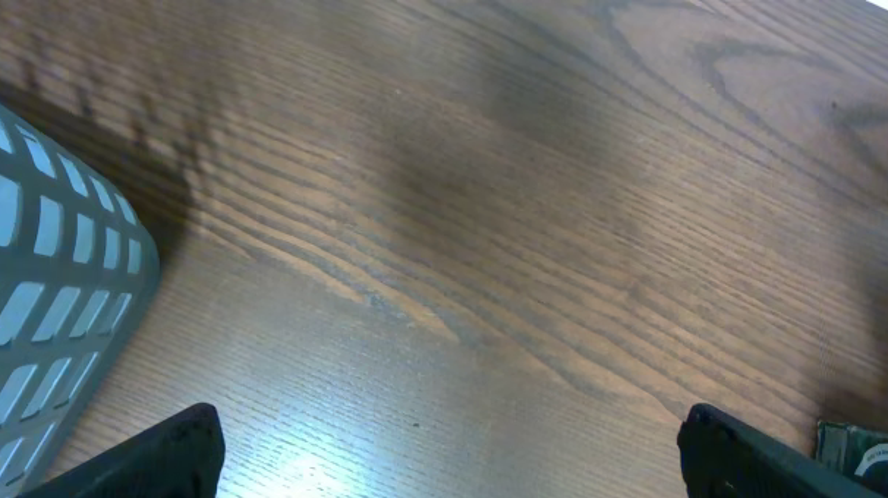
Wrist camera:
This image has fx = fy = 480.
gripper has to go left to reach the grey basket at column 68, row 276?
Yep.
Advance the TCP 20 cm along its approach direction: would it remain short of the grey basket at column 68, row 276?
Nope.
